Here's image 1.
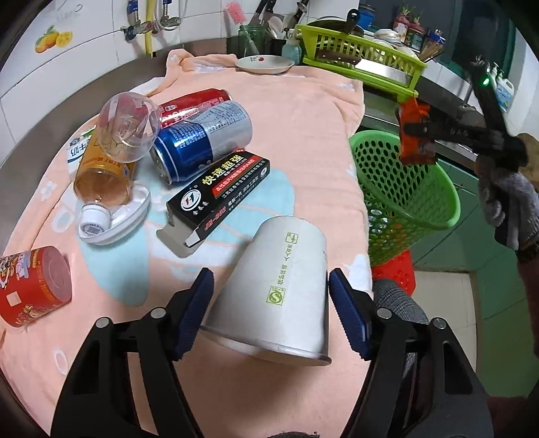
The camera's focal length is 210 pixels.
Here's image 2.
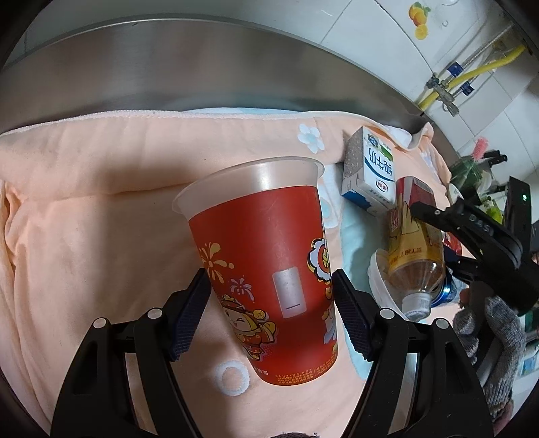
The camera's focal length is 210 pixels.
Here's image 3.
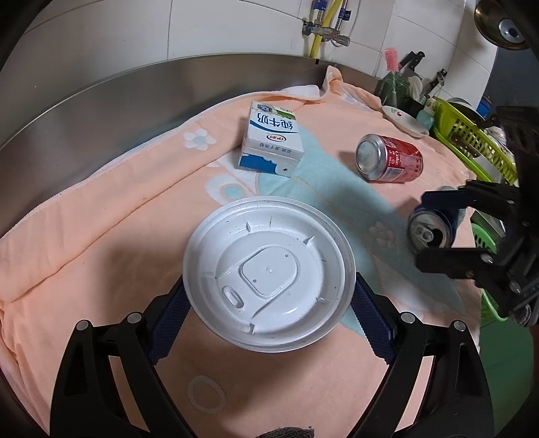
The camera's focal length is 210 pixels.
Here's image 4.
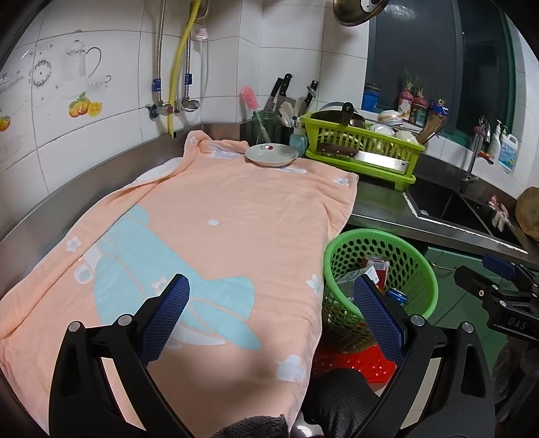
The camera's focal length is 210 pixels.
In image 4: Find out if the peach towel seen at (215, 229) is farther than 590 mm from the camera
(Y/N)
N
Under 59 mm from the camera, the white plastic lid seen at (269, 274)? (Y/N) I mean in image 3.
N
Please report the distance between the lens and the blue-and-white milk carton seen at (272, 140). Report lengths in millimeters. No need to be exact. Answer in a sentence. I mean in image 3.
The depth of the blue-and-white milk carton seen at (272, 140) is 206 mm.
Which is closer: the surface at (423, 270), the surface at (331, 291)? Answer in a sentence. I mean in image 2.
Between the surface at (423, 270) and the surface at (331, 291), the one that comes first in depth is the surface at (331, 291).
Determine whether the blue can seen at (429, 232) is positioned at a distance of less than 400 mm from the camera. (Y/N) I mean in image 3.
Y
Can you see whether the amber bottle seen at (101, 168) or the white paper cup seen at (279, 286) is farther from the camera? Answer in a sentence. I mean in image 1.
Of the amber bottle seen at (101, 168) and the white paper cup seen at (279, 286), the more distant from the viewpoint is the amber bottle.
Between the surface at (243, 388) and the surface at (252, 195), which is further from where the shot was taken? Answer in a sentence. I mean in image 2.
From the camera's viewpoint, the farther of the surface at (252, 195) and the surface at (243, 388) is the surface at (243, 388).
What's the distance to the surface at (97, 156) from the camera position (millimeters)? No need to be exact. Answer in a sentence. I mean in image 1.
The distance from the camera to the surface at (97, 156) is 134 mm.
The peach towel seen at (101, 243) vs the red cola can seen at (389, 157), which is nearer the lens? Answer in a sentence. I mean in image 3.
Of the peach towel seen at (101, 243) and the red cola can seen at (389, 157), nearest the camera position is the peach towel.
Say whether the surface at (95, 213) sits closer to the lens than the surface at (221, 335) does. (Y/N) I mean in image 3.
N
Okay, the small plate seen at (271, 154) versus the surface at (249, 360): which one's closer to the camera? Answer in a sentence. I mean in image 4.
When the small plate seen at (271, 154) and the surface at (249, 360) are compared by distance to the camera, the closer is the surface at (249, 360).
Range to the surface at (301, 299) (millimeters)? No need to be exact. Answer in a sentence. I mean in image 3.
From the lens, the surface at (301, 299) is about 109 mm away.
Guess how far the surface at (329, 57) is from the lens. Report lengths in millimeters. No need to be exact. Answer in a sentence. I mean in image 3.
Judging by eye, the surface at (329, 57) is 559 mm from the camera.
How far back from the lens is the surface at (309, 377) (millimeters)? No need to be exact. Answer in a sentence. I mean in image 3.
In camera coordinates, the surface at (309, 377) has a depth of 109 mm.
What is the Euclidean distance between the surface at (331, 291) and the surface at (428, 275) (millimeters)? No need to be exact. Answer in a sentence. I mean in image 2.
The distance from the surface at (331, 291) to the surface at (428, 275) is 124 mm.
